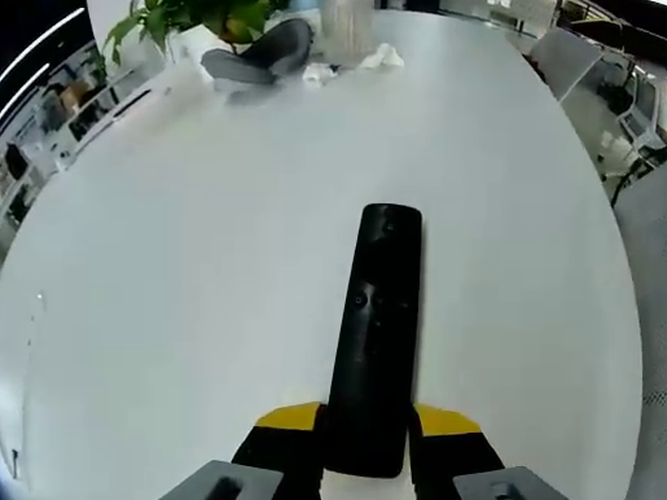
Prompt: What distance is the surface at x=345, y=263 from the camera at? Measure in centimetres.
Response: around 16.4 cm

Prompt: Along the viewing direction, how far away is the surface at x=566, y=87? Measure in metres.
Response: around 0.575 m

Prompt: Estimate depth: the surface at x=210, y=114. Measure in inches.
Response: around 12.3 in

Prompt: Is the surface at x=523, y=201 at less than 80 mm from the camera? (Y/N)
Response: N

